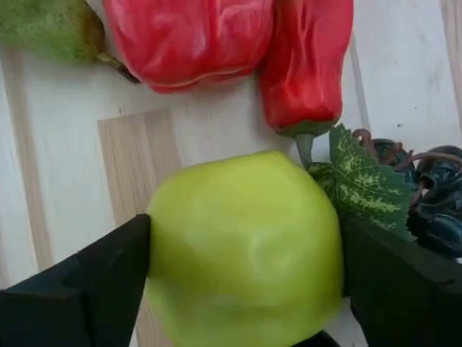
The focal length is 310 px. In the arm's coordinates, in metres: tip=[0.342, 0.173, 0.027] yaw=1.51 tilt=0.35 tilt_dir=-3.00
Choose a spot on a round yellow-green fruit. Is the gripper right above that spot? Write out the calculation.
Round yellow-green fruit: pixel (245, 253)
Going straight down, the gripper lands at: (237, 227)
Gap right in the picture ≈ 0.002 m
Gap up in the picture ≈ -0.001 m
Picture right, in the arm's axes = (cos(yaw), sin(yaw)) = (cos(1.51), sin(1.51)) = (0.061, 0.998)
Picture up, in the arm's axes = (-sin(yaw), cos(yaw)) = (-0.998, 0.061)
Move = gap right × picture right + gap up × picture up = 0.002 × (0.061, 0.998) + (-0.001) × (-0.998, 0.061) = (0.001, 0.002) m
Goal = tip + move = (0.342, 0.173) + (0.001, 0.002) = (0.343, 0.175) m
Length of the move = √(0.001² + 0.002²) = 0.002 m
Lined up (within 0.02 m)? 0.002 < 0.02, so yes
